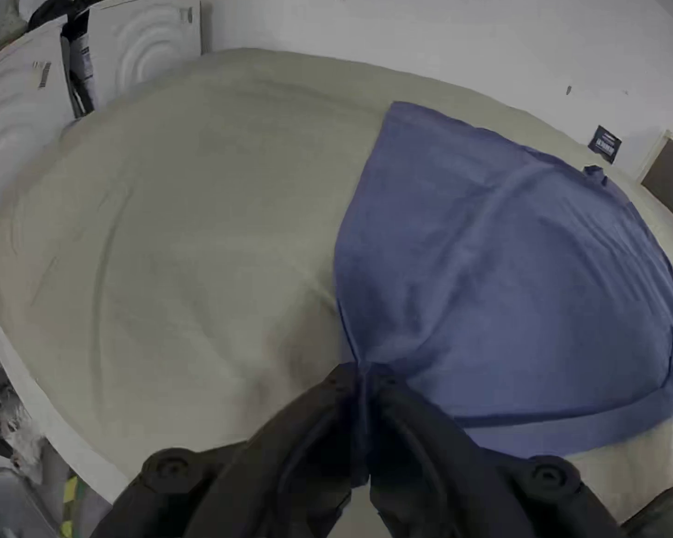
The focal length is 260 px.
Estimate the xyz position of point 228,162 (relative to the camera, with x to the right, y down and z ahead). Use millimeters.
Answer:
(-118, -113, 253)

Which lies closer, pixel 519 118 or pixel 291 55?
pixel 519 118

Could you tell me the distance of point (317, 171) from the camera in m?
0.250

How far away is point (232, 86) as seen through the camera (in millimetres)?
421

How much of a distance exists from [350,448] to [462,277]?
15.9 cm

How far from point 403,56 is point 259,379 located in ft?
3.610

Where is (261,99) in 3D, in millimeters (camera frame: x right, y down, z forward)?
(-133, -278, 367)

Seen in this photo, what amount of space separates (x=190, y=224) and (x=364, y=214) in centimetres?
15.2

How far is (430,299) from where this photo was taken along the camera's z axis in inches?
7.17

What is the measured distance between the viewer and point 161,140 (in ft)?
0.936

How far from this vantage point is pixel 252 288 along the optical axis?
0.584ft

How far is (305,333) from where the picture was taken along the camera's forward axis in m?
0.166

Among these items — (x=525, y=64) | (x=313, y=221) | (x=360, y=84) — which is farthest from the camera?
(x=525, y=64)

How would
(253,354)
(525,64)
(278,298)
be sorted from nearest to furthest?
(253,354) < (278,298) < (525,64)

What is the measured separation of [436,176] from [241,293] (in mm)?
233

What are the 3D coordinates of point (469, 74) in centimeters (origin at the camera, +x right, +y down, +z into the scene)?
(48.4, -74.3, 72.1)

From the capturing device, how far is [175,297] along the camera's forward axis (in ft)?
0.560

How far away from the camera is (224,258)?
0.616ft

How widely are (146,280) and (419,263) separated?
21.8 cm

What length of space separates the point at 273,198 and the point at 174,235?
0.093 m

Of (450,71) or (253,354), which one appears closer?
(253,354)

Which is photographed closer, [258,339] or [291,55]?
[258,339]

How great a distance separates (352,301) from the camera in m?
0.181
